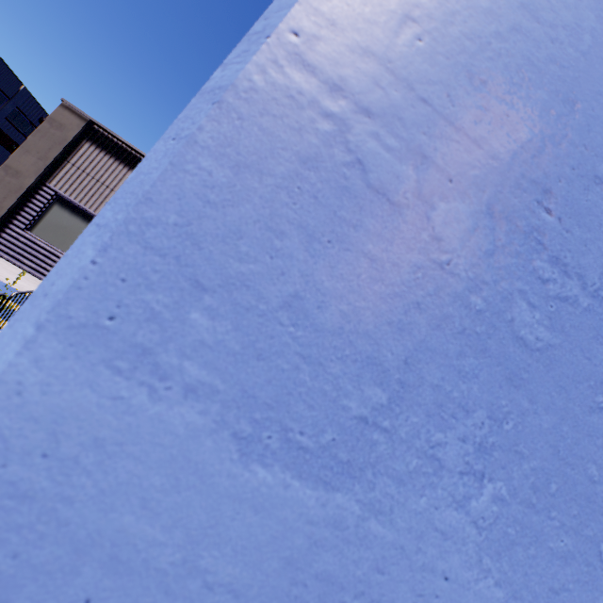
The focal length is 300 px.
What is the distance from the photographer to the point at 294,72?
1.34 ft

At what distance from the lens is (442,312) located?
1.41ft

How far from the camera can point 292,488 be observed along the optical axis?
358mm

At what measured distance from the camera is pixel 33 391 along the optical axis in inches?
12.1

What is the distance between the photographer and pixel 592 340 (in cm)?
49

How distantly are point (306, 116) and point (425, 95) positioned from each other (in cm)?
20

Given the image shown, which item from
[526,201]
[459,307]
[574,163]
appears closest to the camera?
[459,307]

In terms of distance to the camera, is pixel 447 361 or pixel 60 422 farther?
pixel 447 361

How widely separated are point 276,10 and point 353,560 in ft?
2.46

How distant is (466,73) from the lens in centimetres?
48

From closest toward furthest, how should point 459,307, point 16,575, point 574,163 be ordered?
point 16,575
point 459,307
point 574,163

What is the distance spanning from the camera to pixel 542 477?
44cm

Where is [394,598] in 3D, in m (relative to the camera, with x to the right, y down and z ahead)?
(0.12, 0.37, 0.38)

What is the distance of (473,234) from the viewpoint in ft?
1.49

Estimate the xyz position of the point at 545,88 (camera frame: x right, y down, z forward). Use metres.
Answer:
(0.42, -0.37, 0.52)

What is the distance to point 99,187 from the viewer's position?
31.8 feet

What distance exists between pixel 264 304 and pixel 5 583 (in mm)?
365

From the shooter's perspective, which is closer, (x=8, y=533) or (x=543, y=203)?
(x=8, y=533)

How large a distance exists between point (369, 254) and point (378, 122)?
20 centimetres

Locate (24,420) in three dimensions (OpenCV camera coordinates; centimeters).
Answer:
(-28, 12, 30)

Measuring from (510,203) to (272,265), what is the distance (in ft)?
1.29

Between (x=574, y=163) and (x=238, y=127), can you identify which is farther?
(x=574, y=163)

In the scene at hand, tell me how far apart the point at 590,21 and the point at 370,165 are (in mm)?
569
